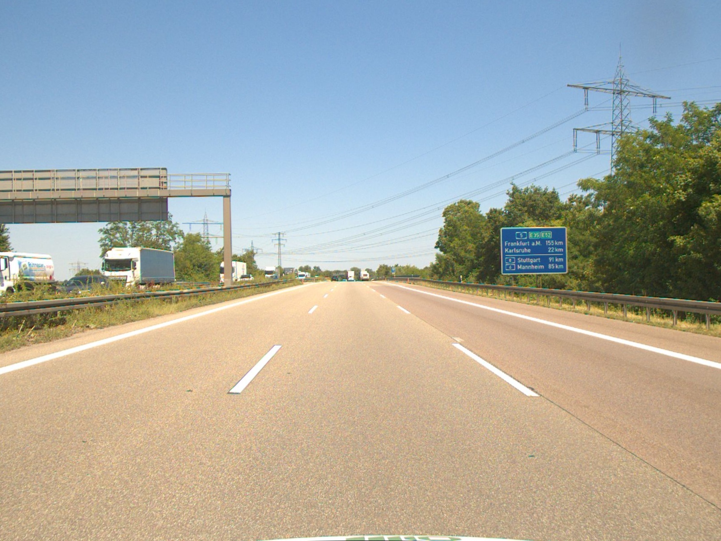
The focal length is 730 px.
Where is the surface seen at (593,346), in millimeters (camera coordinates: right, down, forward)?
(4810, 1485, 14977)

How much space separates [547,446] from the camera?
6.40 meters

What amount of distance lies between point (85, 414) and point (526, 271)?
44124mm

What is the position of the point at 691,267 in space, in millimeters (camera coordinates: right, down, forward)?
(13051, -109, 28591)

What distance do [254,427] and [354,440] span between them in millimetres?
1118

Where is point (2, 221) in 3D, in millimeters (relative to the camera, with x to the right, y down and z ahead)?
(-24853, -3245, 50742)

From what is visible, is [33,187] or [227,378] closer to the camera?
[227,378]

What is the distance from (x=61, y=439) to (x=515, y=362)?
791 centimetres

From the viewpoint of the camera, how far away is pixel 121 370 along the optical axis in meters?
11.2

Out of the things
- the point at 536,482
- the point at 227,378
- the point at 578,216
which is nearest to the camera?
the point at 536,482

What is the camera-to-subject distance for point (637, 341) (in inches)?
641

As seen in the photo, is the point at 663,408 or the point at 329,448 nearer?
the point at 329,448

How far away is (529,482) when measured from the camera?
531 cm

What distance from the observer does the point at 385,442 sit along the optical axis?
6.58m

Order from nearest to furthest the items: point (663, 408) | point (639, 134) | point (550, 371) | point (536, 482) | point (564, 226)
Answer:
point (536, 482)
point (663, 408)
point (550, 371)
point (639, 134)
point (564, 226)

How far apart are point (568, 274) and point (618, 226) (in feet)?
47.6

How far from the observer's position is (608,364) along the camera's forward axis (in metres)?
12.1

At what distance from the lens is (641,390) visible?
9.48 m

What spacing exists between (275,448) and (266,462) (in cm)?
49

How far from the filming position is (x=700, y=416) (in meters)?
7.82

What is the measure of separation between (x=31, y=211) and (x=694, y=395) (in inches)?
1967

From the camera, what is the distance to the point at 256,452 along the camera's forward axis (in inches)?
242

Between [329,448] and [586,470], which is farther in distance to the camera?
[329,448]
